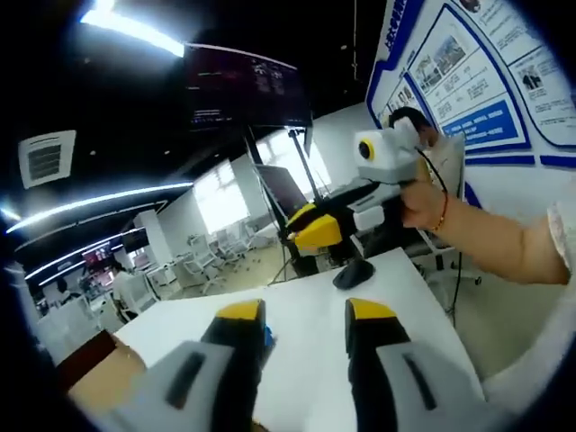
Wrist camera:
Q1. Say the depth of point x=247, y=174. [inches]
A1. approximately 175.5 in

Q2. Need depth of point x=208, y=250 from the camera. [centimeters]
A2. approximately 313.5 cm

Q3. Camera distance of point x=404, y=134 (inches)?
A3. approximately 7.3 in

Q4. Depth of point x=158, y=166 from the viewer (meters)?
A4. approximately 2.944 m

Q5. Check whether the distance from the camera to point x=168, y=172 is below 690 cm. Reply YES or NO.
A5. YES

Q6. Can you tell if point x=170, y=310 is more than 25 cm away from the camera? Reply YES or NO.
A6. YES

